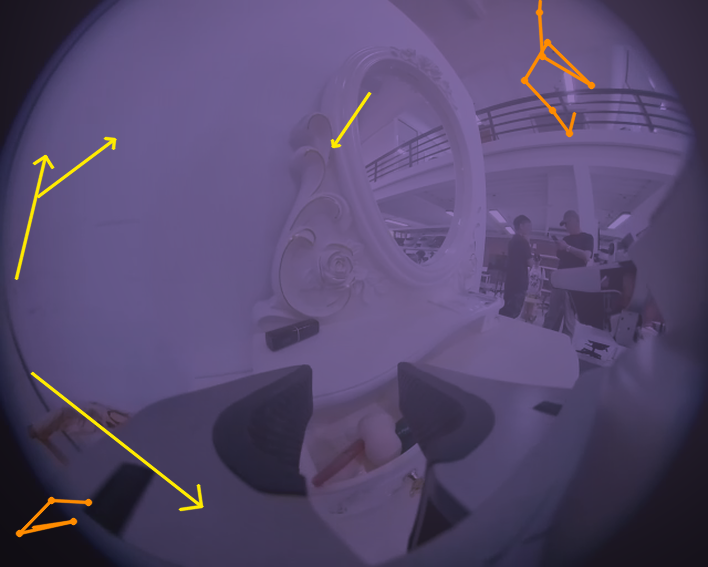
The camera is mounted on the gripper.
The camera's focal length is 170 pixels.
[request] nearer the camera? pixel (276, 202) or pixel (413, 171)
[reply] pixel (276, 202)
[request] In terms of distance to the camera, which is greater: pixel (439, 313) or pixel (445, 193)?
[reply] pixel (445, 193)
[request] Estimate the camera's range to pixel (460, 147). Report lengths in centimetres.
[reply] 42 centimetres
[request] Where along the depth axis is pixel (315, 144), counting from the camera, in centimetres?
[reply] 20 centimetres
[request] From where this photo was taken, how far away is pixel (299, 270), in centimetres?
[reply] 22 centimetres
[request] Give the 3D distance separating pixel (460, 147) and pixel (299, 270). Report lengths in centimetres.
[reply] 66 centimetres
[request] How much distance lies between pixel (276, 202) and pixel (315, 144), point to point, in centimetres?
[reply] 10 centimetres
